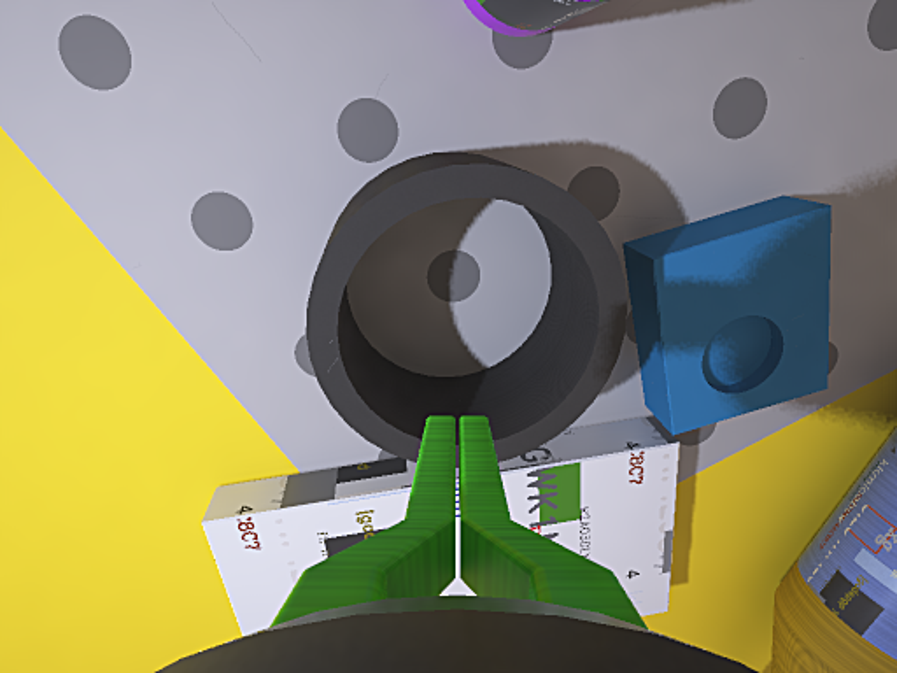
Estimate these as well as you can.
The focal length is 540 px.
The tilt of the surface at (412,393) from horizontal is 90 deg.
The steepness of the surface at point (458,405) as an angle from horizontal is 90 deg.
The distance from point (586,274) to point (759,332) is 8.9cm.
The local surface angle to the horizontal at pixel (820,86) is 0 deg.
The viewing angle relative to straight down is 23 deg.
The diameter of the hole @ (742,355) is 3.1cm.
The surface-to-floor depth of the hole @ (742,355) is 0.7cm.
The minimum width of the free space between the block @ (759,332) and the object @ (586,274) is 1.9cm.
